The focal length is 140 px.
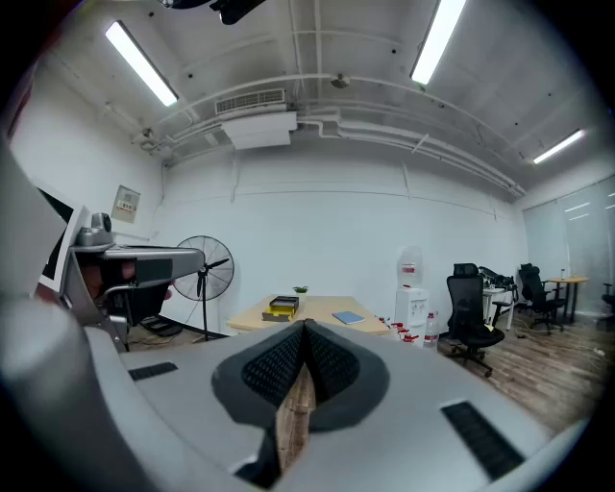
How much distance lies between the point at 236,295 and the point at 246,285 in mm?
195

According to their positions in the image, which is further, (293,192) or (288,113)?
(293,192)

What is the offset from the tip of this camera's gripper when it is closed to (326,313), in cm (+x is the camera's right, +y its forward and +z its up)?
(15.2, 93.7, -43.3)

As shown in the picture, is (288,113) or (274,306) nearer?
(274,306)

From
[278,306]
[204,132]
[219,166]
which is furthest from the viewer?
[219,166]

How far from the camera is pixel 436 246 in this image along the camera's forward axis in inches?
65.23

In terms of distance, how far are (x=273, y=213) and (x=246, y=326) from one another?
1.427m

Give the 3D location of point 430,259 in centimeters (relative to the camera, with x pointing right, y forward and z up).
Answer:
(168.1, 164.3, -14.3)

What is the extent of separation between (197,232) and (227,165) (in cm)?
115.9

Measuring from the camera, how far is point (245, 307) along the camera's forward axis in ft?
5.656

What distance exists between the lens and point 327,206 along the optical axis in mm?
1817

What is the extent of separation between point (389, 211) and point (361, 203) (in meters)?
0.399

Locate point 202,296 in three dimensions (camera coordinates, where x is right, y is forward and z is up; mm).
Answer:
(-1256, 1485, -564)

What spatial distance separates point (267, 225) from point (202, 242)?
81.7 cm

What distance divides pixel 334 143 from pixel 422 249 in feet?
6.575

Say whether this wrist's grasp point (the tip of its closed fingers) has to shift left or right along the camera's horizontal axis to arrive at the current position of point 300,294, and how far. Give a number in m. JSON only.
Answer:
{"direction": "left", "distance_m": 0.058}

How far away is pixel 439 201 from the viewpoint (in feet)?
5.671

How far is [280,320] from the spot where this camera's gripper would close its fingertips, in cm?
85.6

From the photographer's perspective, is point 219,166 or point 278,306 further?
point 219,166

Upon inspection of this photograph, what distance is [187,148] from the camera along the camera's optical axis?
1.798 meters

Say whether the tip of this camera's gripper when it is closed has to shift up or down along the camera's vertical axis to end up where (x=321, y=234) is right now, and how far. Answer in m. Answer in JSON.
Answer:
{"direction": "up", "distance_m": 0.231}

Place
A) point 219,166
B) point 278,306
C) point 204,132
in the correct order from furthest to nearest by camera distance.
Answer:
point 219,166
point 204,132
point 278,306

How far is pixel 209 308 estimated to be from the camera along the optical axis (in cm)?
174.5

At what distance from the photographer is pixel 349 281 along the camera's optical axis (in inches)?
66.40

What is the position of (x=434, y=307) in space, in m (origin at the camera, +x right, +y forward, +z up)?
(1.775, 1.556, -0.813)

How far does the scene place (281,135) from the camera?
1621 millimetres

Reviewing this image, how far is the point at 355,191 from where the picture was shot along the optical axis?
1820 mm
